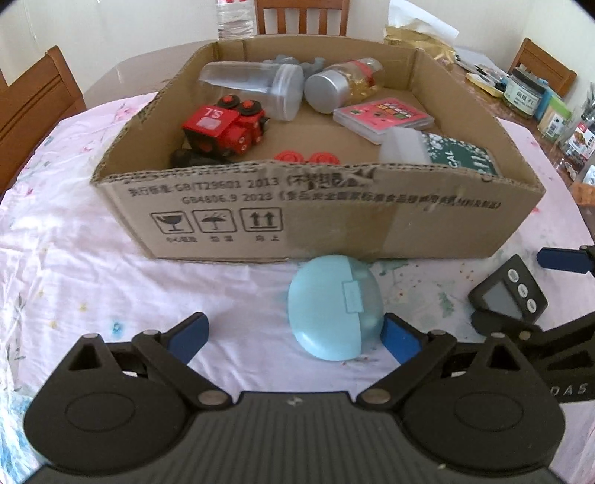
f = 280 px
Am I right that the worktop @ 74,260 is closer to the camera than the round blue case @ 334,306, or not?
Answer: no
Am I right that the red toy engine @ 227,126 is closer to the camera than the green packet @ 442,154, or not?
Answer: no
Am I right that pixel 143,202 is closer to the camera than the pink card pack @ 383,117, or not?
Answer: yes
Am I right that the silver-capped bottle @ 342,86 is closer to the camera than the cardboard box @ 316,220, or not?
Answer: no
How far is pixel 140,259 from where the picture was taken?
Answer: 171 millimeters
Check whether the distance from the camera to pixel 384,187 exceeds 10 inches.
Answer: no
